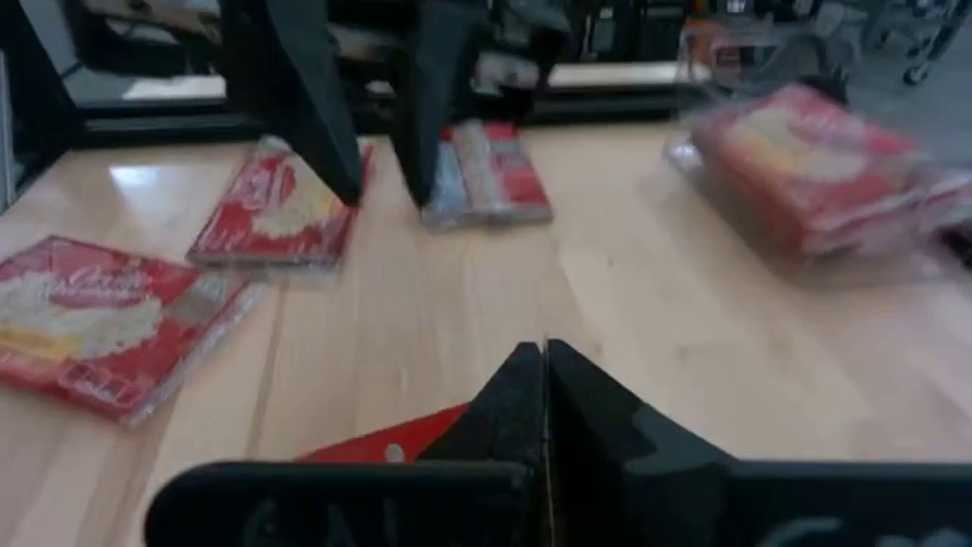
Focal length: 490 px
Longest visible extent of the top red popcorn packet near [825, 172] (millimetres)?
171 mm
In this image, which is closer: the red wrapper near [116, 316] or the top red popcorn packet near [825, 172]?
the red wrapper
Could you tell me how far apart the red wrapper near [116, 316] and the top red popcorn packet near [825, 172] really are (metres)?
0.456 m
